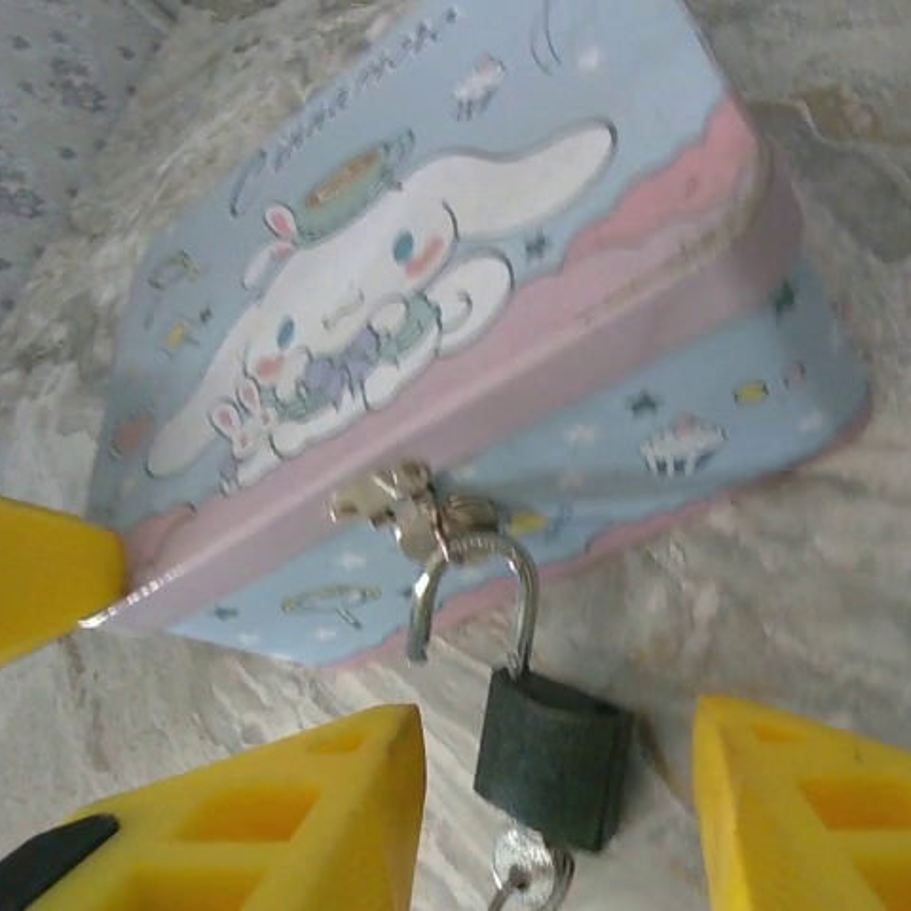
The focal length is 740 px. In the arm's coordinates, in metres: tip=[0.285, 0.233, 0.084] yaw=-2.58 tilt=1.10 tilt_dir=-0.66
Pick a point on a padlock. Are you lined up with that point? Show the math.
Padlock: at (555, 741)
Going straight down, the gripper lands at: (755, 790)
Gap right in the image ≈ -0.032 m
Gap up in the image ≈ 0.009 m
Image right, in the arm's axes = (cos(yaw), sin(yaw)) = (cos(-2.58), sin(-2.58)) = (-0.846, -0.533)
Image up, in the arm's axes = (-sin(yaw), cos(yaw)) = (0.533, -0.846)
Move = gap right · image right + gap up · image up = -0.032 · (-0.846, -0.533) + 0.009 · (0.533, -0.846) = (0.032, 0.009) m
Goal = tip + move = (0.285, 0.233) + (0.032, 0.009) = (0.317, 0.242) m
Length of the move = √(0.032² + 0.009²) = 0.033 m
Lined up (within 0.02 m)? 0.033 ≥ 0.02, so no
